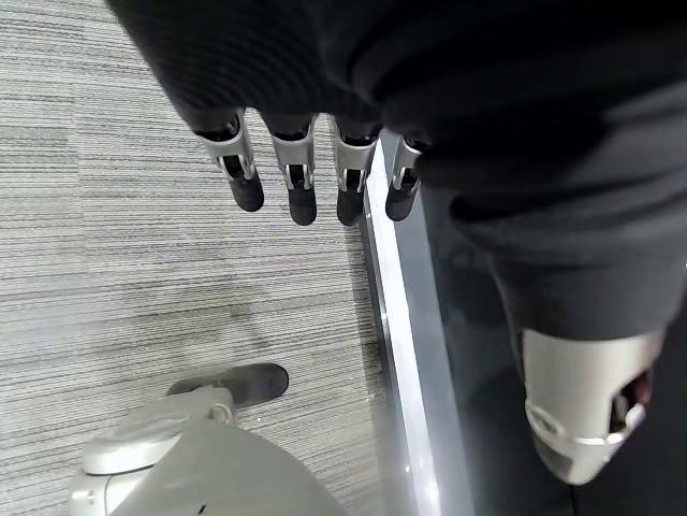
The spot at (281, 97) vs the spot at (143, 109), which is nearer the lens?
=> The spot at (281, 97)
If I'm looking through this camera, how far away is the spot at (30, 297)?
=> 466 mm
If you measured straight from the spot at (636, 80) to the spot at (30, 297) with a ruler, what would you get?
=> 643 mm
